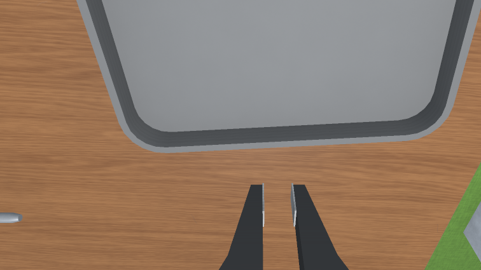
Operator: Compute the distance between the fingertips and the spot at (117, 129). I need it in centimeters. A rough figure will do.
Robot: 18 centimetres
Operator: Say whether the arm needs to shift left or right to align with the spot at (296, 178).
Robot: right
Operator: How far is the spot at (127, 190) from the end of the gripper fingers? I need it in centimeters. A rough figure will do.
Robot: 21 centimetres
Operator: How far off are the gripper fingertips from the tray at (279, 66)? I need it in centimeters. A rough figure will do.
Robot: 12 centimetres
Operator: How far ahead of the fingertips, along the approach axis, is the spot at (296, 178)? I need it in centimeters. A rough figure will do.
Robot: 13 centimetres
